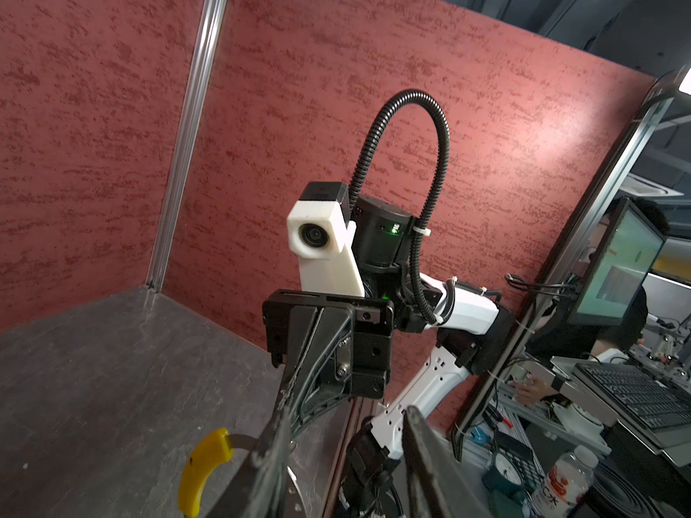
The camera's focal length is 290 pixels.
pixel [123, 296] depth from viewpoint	81 centimetres
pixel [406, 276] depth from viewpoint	32 centimetres
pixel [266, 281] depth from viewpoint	88 centimetres
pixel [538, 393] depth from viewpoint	114 centimetres
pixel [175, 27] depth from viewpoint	68 centimetres
